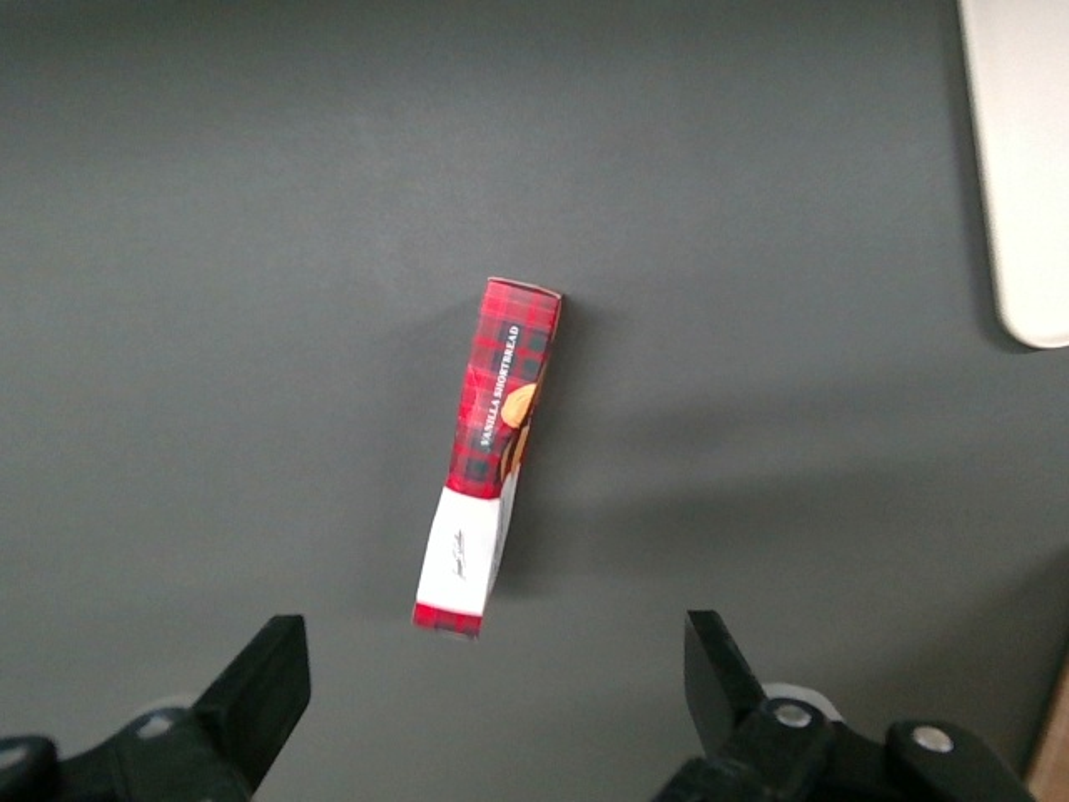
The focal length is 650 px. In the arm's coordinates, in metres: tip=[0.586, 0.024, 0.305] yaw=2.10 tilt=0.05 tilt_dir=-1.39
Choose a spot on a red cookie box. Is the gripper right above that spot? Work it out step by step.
Red cookie box: pixel (488, 453)
Where the gripper would land: (539, 420)
Error right in the image ≈ -0.022 m
Error up in the image ≈ 0.001 m
Image right, in the arm's axes = (cos(yaw), sin(yaw)) = (cos(2.10), sin(2.10)) = (-0.505, 0.863)
Image up, in the arm's axes = (-sin(yaw), cos(yaw)) = (-0.863, -0.505)
Move = error right * image right + error up * image up = -0.022 * (-0.505, 0.863) + 0.001 * (-0.863, -0.505) = (0.010, -0.019) m
Target = tip + move = (0.586, 0.024) + (0.010, -0.019) = (0.596, 0.005) m
Distance to move = sqrt(0.010^2 + (-0.019)^2) = 0.021 m
Lined up (within 0.02 m)? 0.021 >= 0.02, so no
